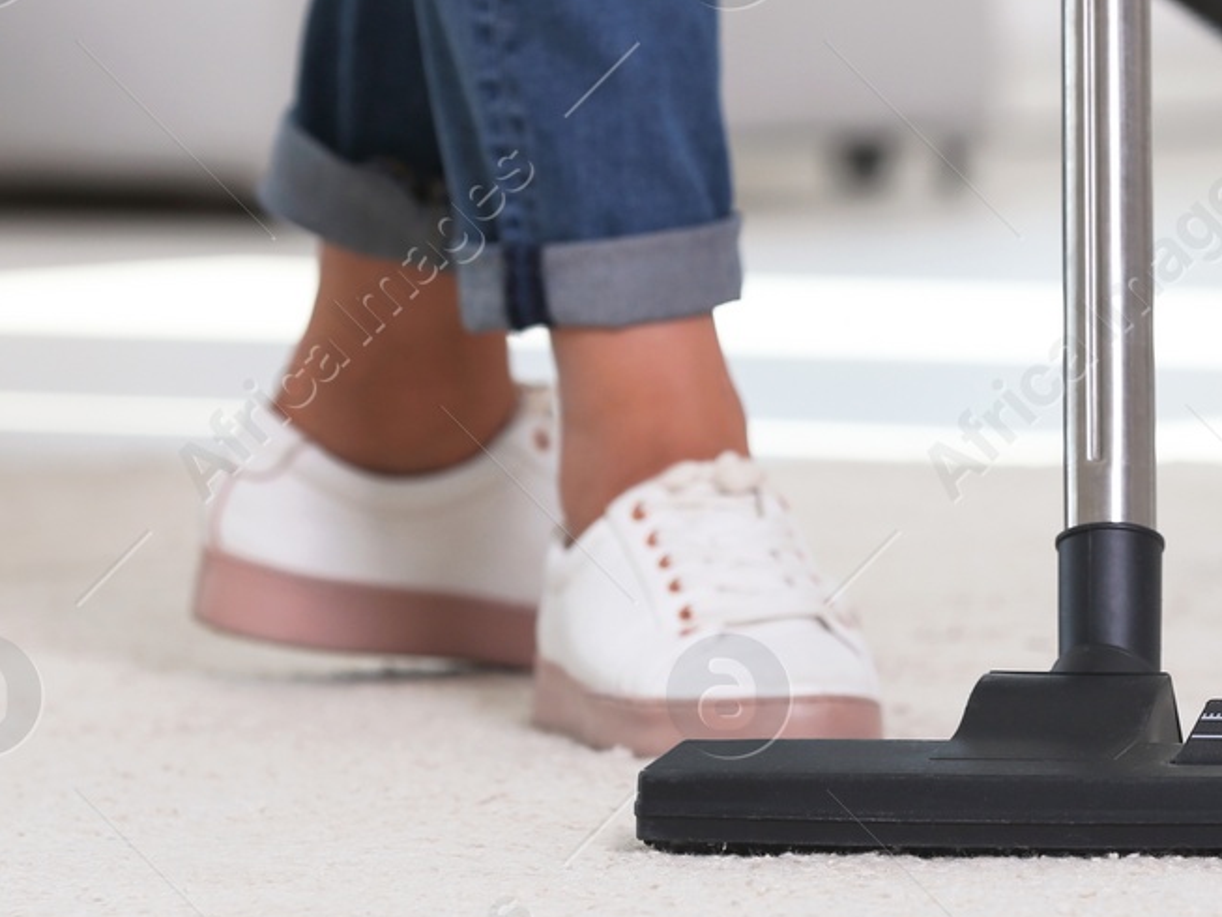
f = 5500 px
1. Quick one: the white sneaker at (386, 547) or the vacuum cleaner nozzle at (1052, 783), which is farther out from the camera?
The farther one is the white sneaker.
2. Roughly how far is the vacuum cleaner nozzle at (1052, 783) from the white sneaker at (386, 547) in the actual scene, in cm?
About 44.0cm, straight-line.
